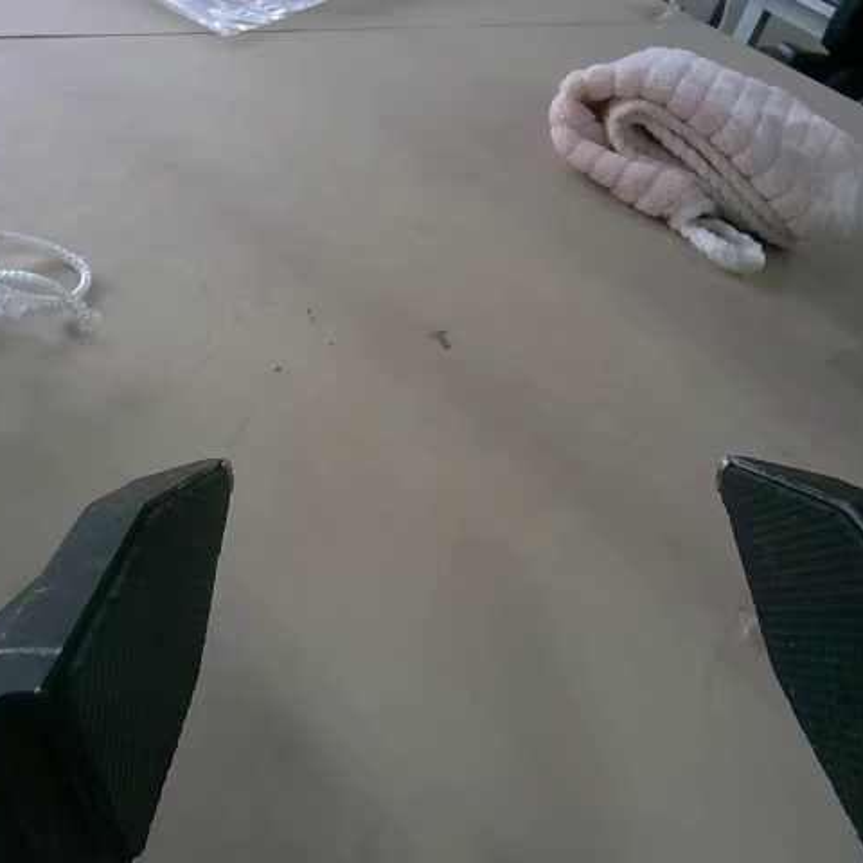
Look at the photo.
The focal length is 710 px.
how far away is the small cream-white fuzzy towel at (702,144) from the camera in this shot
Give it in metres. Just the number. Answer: 0.281
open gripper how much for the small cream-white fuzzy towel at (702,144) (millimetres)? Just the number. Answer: 66
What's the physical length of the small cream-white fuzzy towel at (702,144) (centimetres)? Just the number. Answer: 12.0
